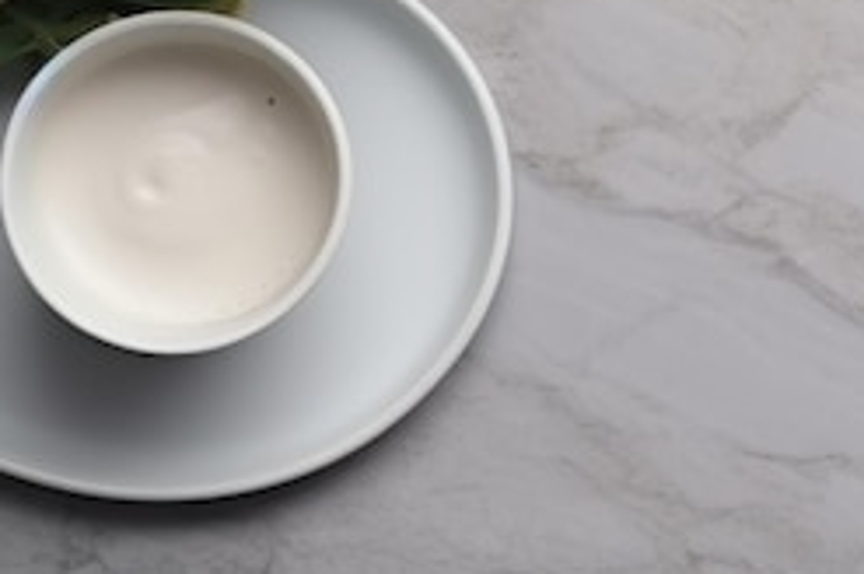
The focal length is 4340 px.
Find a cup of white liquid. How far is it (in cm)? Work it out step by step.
Location: (176, 180)
Edges: (8, 239), (341, 124)
Span in the image = √((341 - 8)² + (239 - 124)²) = 352 px
True span ≈ 7.9 cm
Distance = focal length · true span / span in the image = 4340 · 7.9 / 352 = 97.4 cm
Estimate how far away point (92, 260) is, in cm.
97.4
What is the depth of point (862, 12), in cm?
104.4
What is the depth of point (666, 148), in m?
1.04
